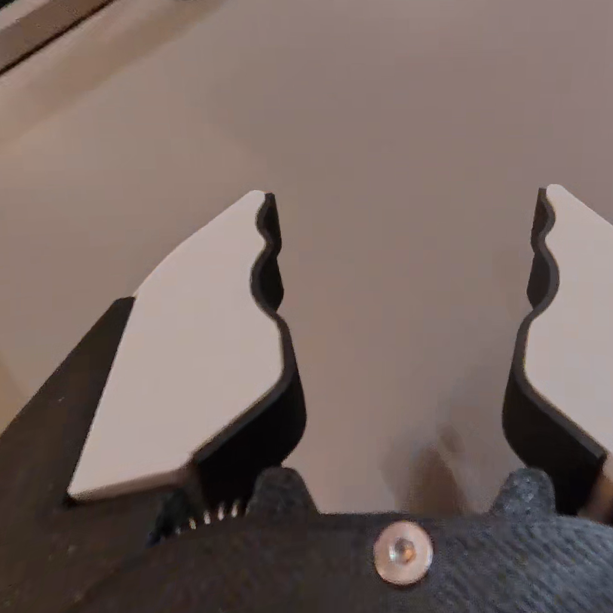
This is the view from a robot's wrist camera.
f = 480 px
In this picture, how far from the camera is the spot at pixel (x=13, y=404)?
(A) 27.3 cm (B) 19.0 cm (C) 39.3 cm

A

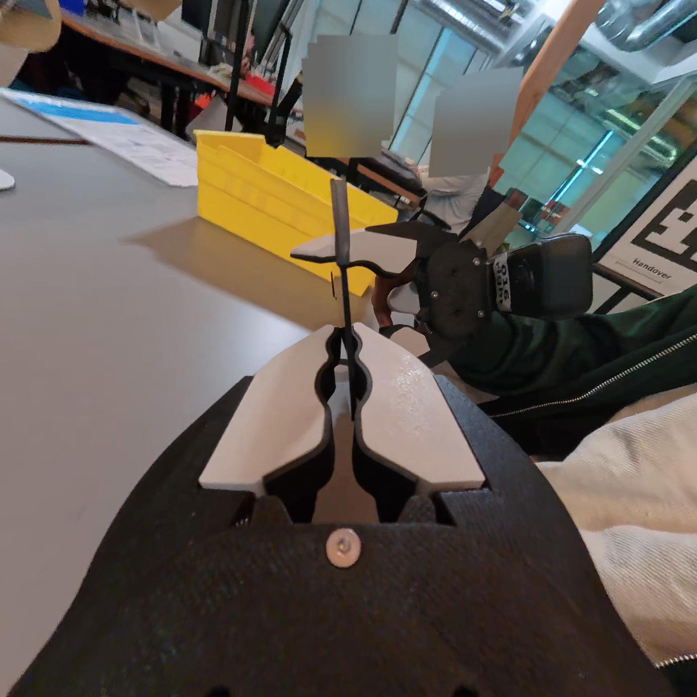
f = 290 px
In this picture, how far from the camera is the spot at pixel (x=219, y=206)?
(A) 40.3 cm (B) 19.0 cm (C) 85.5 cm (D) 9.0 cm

A

